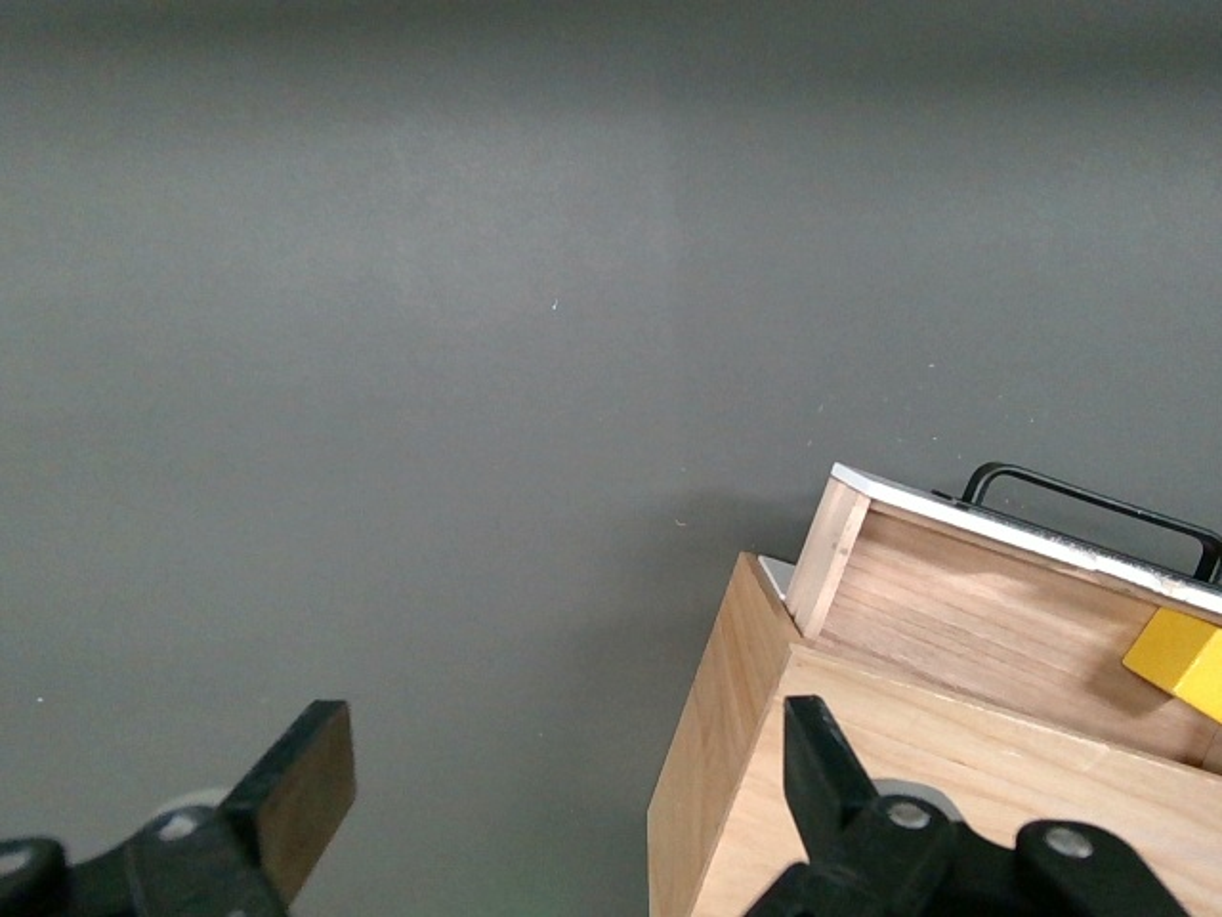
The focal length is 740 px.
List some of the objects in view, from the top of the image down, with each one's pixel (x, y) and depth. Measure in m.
- yellow block: [1179, 652], 0.462 m
- wooden drawer box: [972, 658], 0.498 m

